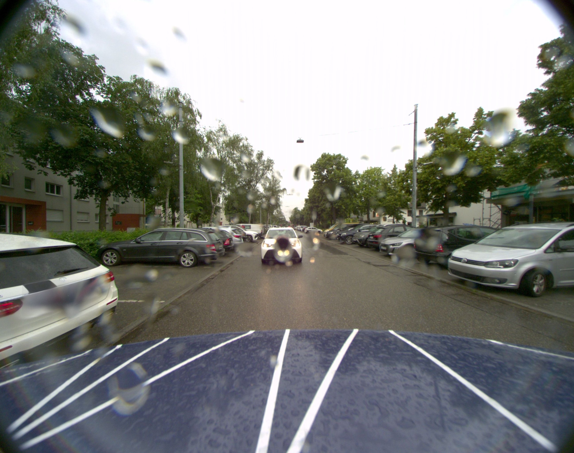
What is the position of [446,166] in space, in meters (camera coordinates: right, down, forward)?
(12.83, -5.06, 16.28)

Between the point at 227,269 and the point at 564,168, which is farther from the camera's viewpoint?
the point at 564,168

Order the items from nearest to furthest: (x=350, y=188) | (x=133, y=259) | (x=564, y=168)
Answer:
(x=133, y=259) → (x=564, y=168) → (x=350, y=188)

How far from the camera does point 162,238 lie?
8766 mm

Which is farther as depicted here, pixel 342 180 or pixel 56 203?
pixel 342 180

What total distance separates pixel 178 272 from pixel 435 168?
63.7ft

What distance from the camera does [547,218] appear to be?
16812 mm

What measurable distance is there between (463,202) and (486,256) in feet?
53.9

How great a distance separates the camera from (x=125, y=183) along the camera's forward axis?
18994 millimetres

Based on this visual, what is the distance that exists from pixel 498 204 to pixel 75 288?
27.7 metres

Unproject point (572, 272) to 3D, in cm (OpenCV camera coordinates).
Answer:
(615, 94, 436)

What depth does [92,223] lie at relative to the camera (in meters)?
26.0

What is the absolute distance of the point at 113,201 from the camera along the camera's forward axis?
101 feet

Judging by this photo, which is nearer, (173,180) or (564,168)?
(564,168)

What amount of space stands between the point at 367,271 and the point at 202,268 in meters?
6.41

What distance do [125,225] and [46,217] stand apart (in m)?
15.8

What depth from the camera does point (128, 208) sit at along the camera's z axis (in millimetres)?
32821

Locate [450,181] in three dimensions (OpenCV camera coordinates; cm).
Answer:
(1458, -427, 1809)

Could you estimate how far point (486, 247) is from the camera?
5910mm

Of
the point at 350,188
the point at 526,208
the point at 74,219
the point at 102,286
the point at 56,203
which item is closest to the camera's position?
the point at 102,286

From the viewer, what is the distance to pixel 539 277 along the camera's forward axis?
451cm

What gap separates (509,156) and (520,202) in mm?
9635

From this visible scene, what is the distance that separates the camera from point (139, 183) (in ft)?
67.4
